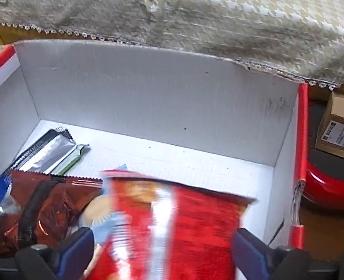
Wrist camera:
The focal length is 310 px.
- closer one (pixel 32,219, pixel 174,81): Pixel 32,219.
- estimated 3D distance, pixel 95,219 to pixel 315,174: 65 cm.
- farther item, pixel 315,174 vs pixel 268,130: Pixel 315,174.
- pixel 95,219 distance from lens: 22 cm.
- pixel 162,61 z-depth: 25 cm.
